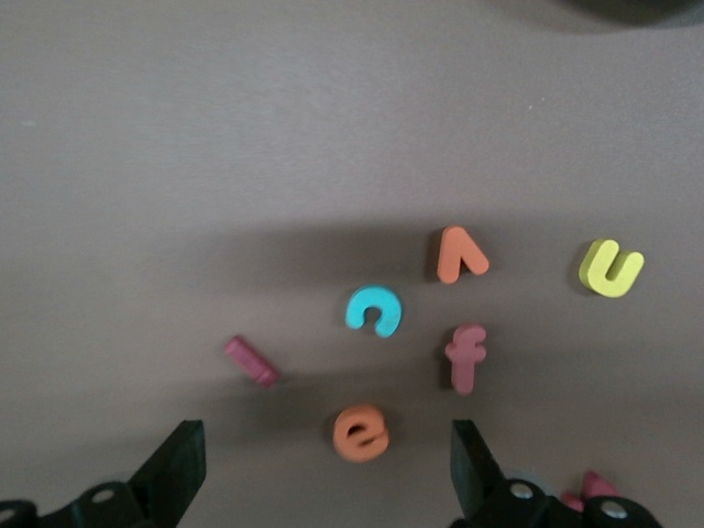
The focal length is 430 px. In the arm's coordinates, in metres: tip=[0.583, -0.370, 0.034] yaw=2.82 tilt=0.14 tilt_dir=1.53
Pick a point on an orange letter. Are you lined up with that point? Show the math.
Orange letter: at (360, 435)
Going straight down, the gripper lands at: (330, 378)
Error right in the picture ≈ 0.013 m
Error up in the picture ≈ -0.026 m
Picture right, in the arm's axes = (cos(yaw), sin(yaw)) = (cos(2.82), sin(2.82)) = (-0.949, 0.316)
Picture up, in the arm's axes = (-sin(yaw), cos(yaw)) = (-0.316, -0.949)
Move = error right · picture right + error up · picture up = 0.013 · (-0.949, 0.316) + (-0.026) · (-0.316, -0.949) = (-0.004, 0.029) m
Target = tip + move = (0.583, -0.370) + (-0.004, 0.029) = (0.579, -0.341) m
Length of the move = √((-0.004)² + 0.029²) = 0.029 m
Lined up (within 0.02 m)? 0.029 ≥ 0.02, so no
